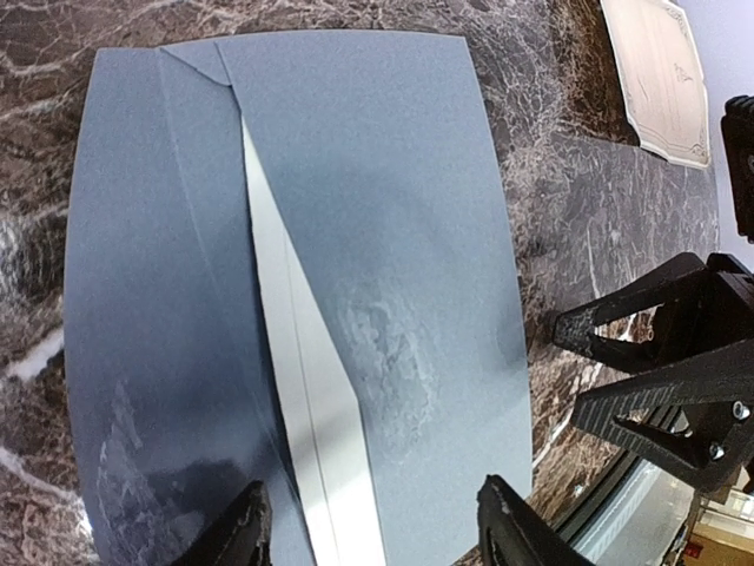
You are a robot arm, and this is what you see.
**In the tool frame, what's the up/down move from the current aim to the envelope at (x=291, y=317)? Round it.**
Up: 3 centimeters

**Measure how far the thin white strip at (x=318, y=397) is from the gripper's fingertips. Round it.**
4 centimeters

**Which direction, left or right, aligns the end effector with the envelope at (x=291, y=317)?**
Left

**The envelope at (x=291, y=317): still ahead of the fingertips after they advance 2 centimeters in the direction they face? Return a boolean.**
True

